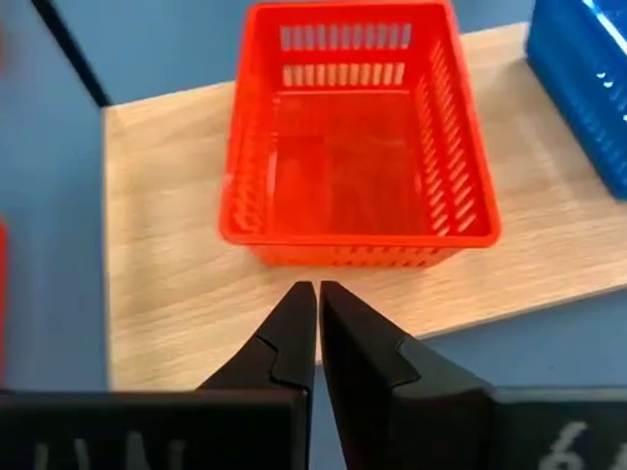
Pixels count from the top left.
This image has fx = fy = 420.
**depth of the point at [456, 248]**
18.6 cm

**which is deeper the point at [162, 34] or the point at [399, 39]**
the point at [162, 34]

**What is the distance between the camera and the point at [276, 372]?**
6.2 cm

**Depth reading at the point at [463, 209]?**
20.5 cm

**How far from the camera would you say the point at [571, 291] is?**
22.5 cm

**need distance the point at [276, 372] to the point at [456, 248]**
14.1 cm

